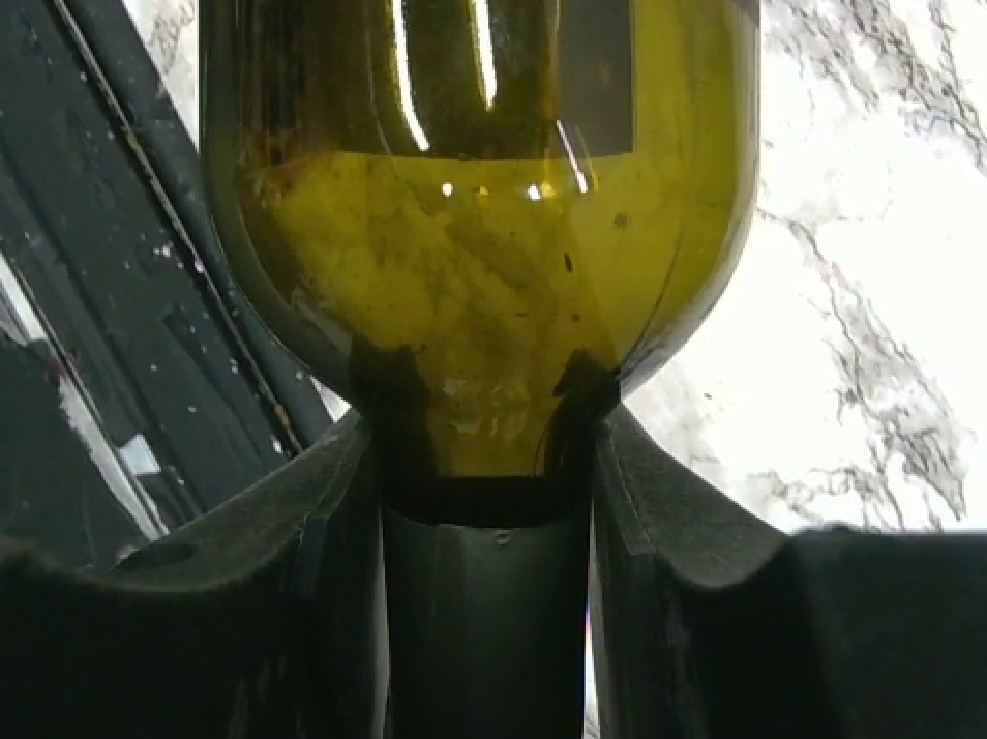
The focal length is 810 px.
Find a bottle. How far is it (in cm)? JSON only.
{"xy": [481, 36], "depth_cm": 7.8}
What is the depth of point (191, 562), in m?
0.071
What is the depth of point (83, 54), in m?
0.313
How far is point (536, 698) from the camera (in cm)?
10.8
